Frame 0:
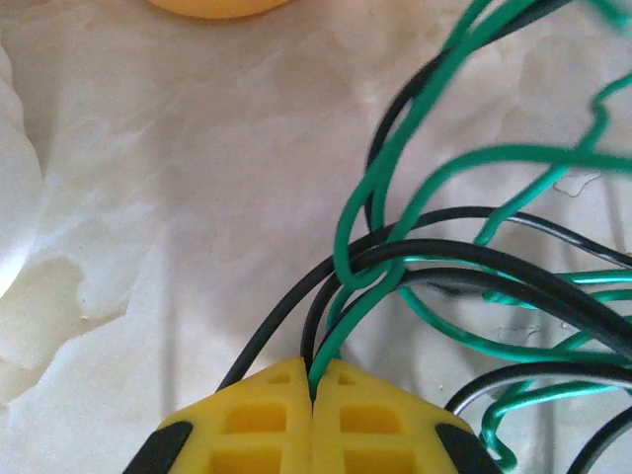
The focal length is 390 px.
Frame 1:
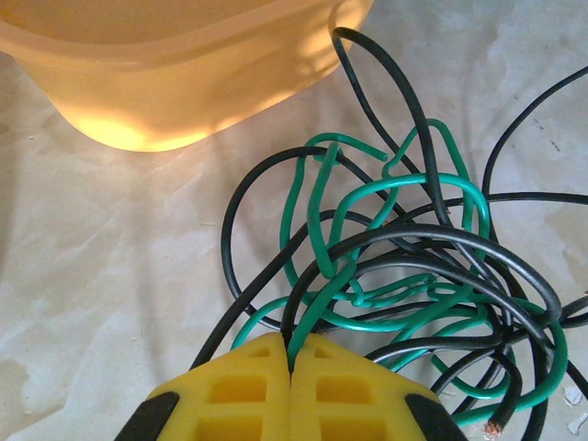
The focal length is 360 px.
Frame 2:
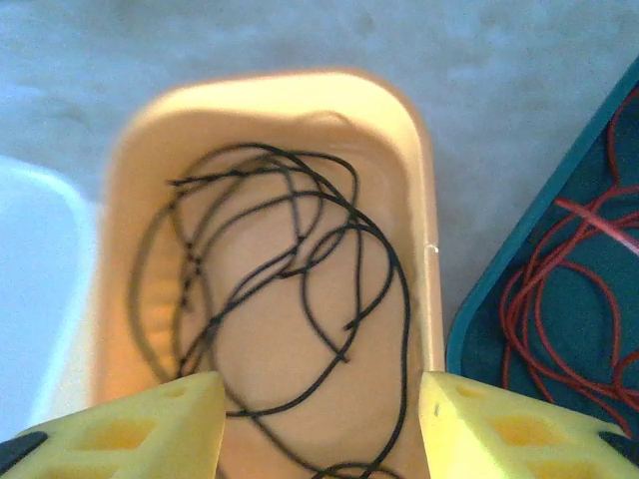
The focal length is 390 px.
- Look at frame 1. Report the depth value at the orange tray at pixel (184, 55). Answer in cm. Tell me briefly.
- Approximately 9 cm.
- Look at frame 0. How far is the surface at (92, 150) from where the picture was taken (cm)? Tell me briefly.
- The camera is 11 cm from the surface at (92, 150).
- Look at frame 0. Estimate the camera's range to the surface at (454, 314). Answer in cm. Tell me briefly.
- Roughly 11 cm from the viewpoint.
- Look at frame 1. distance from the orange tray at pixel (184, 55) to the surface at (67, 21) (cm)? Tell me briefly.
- approx 12 cm
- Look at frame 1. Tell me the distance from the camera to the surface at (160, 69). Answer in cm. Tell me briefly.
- Maybe 10 cm.
